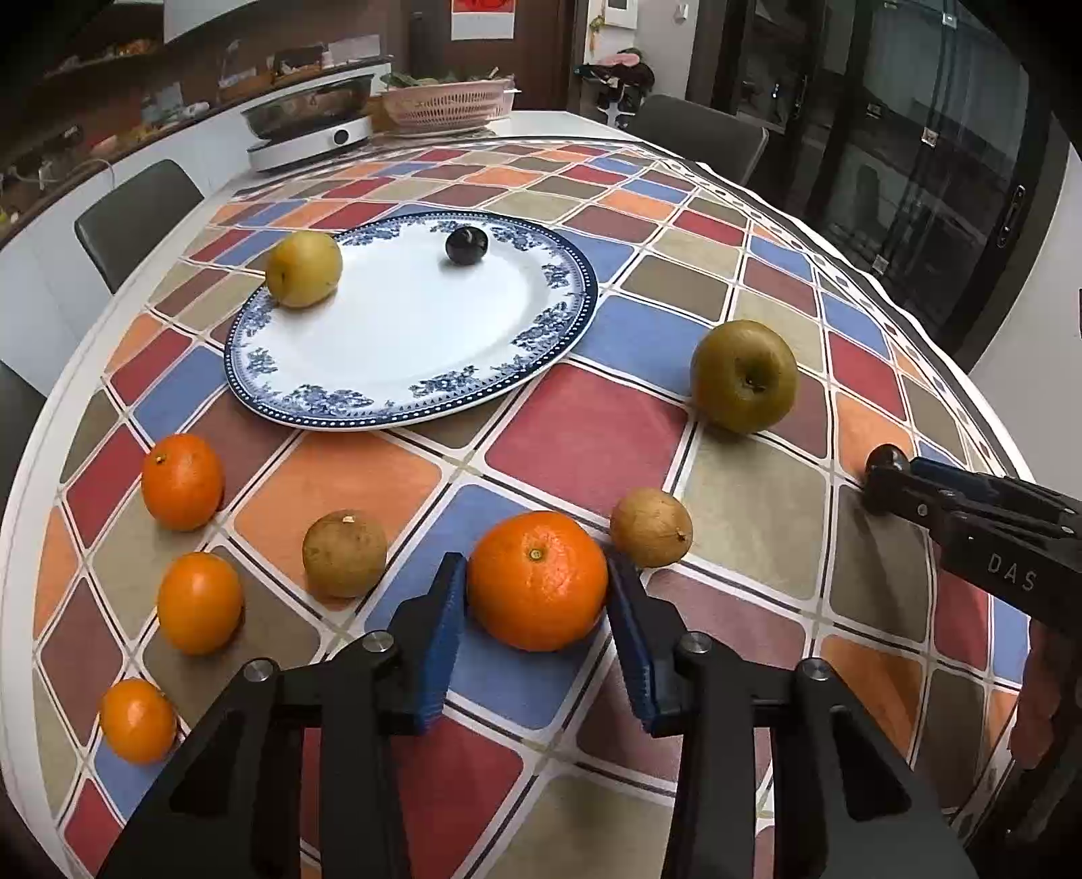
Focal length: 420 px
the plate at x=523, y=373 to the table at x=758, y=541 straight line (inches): 4.6
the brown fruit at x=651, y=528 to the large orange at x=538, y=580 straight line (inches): 1.6
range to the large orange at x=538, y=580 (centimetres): 10.0
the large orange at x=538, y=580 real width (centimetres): 3.8
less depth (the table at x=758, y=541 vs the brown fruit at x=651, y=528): brown fruit
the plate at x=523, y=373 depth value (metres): 0.169
